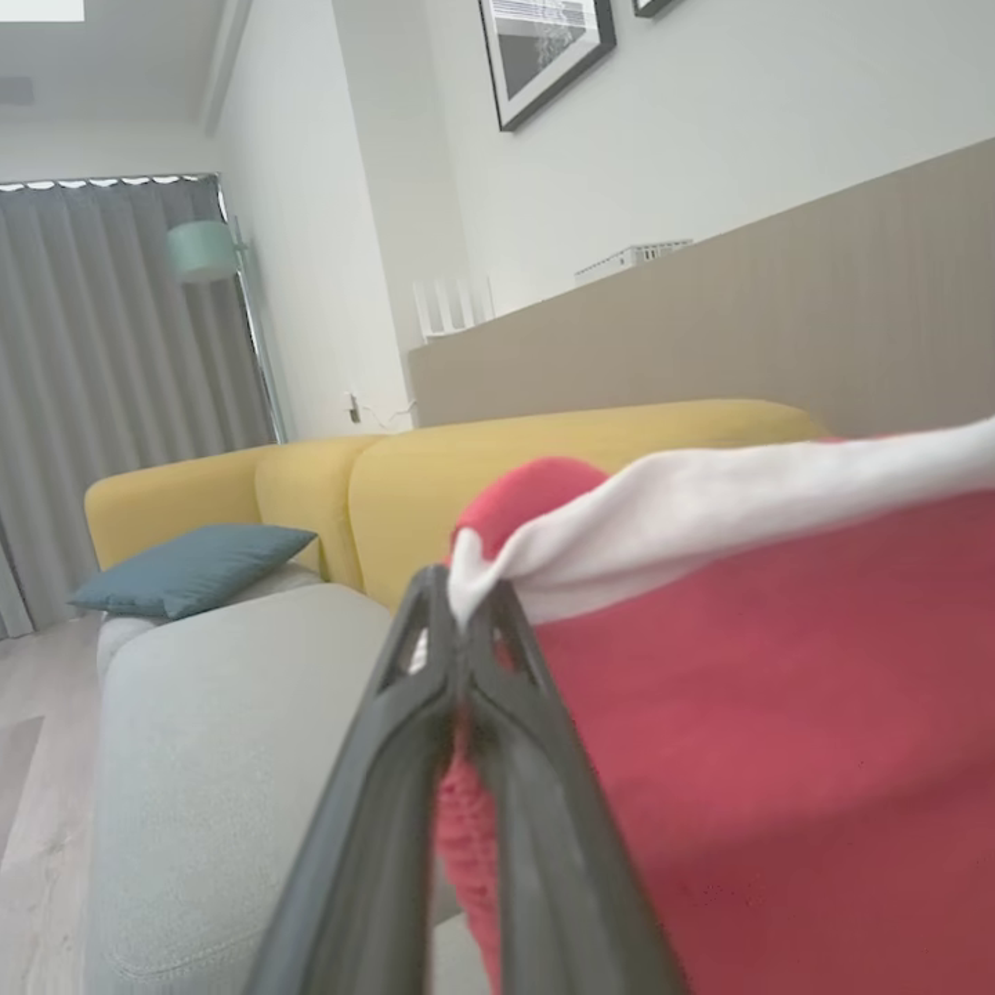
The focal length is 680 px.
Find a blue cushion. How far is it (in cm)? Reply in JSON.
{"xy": [194, 567], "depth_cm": 166.7}
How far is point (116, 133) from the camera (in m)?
3.255
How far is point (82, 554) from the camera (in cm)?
336.7
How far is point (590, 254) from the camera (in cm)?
153.6
